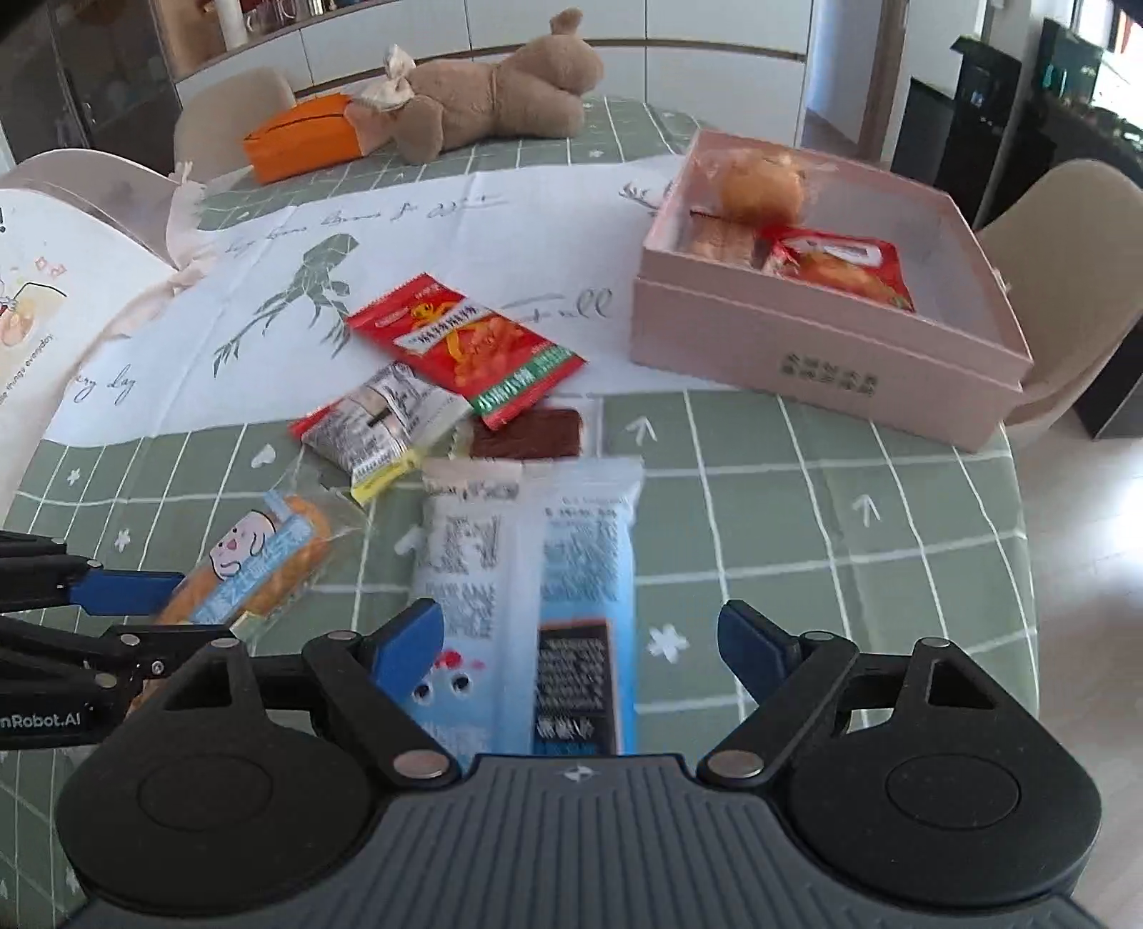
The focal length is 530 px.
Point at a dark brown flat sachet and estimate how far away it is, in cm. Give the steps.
Position in the image: (529, 433)
Edge pixels: (466, 434), (582, 431)
Size in pixels = sqrt((582 - 466)^2 + (434 - 431)^2) = 116 px
Real size: about 5.4 cm
Depth = focal length * real size / size in pixels = 530 * 5.4 / 116 = 24.7 cm
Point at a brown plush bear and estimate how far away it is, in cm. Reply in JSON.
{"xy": [493, 93], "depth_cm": 42.0}
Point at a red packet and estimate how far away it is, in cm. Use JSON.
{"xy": [844, 269], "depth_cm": 27.4}
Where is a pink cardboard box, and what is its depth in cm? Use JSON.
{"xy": [822, 358], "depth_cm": 22.3}
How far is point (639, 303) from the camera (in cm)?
23.7
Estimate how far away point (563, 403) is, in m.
0.254
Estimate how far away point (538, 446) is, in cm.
23.4
